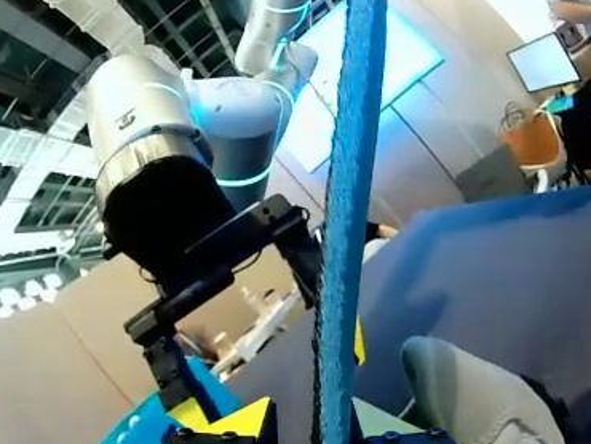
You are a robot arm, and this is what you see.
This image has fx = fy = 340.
As far as I can tell, pixel (61, 131) is 450cm from the camera.
Looking at pixel (433, 243) and pixel (211, 358), what sits nearer the lens is pixel (433, 243).
Measured from the camera, pixel (118, 302) is 232cm away.
In this photo, of pixel (134, 289) and pixel (328, 42), the more distant one is pixel (134, 289).
Pixel (315, 56) appears at a camera distance of 65cm.
